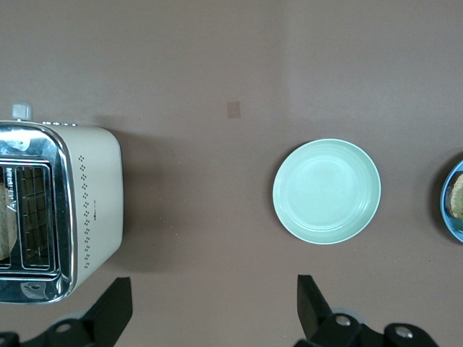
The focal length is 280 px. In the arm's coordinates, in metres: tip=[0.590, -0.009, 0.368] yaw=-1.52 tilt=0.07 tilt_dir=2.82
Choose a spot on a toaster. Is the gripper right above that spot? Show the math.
Toaster: at (61, 210)
Where the gripper would land: (233, 178)
Offset right in the picture ≈ -0.220 m
Offset up in the picture ≈ -0.007 m
Picture right, in the arm's axes = (cos(yaw), sin(yaw)) = (cos(-1.52), sin(-1.52)) = (0.051, -0.999)
Picture up, in the arm's axes = (-sin(yaw), cos(yaw)) = (0.999, 0.051)
Move = offset right · picture right + offset up · picture up = -0.220 · (0.051, -0.999) + (-0.007) · (0.999, 0.051) = (-0.018, 0.219) m
Goal = tip + move = (0.590, -0.009) + (-0.018, 0.219) = (0.572, 0.210) m
Length of the move = √((-0.018)² + 0.219²) = 0.220 m
Lined up (within 0.02 m)? 0.220 ≥ 0.02, so no
